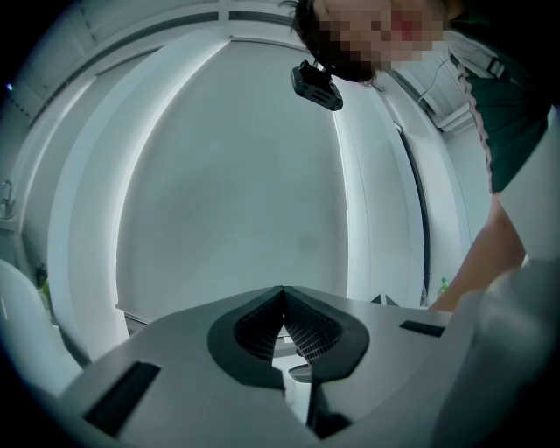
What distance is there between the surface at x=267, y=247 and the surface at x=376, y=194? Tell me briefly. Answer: About 13.1 inches apart.
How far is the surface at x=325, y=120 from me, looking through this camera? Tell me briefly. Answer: 18.3 inches.
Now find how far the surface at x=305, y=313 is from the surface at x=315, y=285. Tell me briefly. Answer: ~12.3 inches
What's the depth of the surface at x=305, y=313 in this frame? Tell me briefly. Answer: About 3.0 inches from the camera.
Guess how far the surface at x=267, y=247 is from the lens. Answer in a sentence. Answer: It's roughly 13.5 inches from the lens.
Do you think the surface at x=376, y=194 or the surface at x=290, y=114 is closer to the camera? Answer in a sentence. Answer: It's the surface at x=376, y=194.
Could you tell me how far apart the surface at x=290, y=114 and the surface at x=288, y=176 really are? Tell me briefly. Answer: Looks like 11.5 inches.
